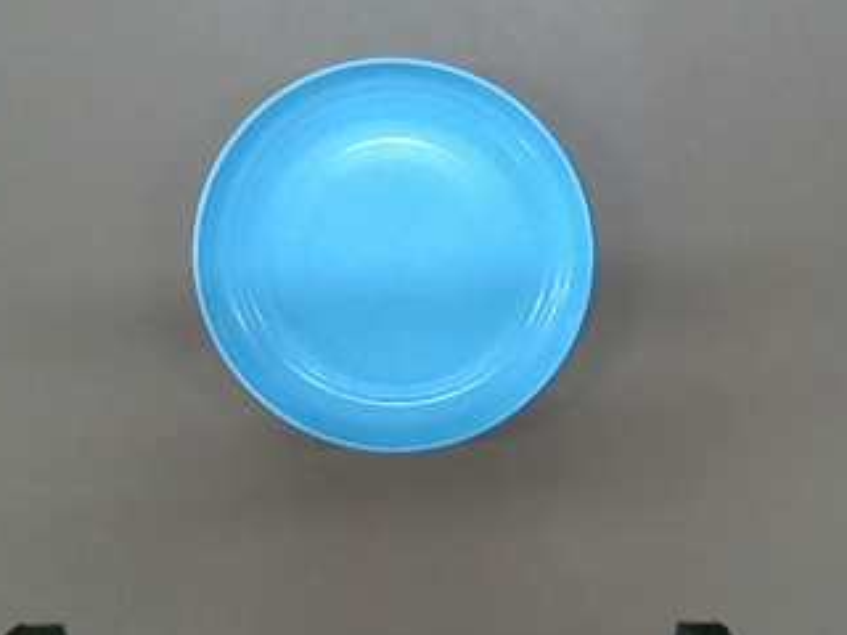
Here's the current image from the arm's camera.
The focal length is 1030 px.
how wide would u say the blue plate is Answer: 195 millimetres
How far from the camera would you say the blue plate is? Answer: 522 millimetres
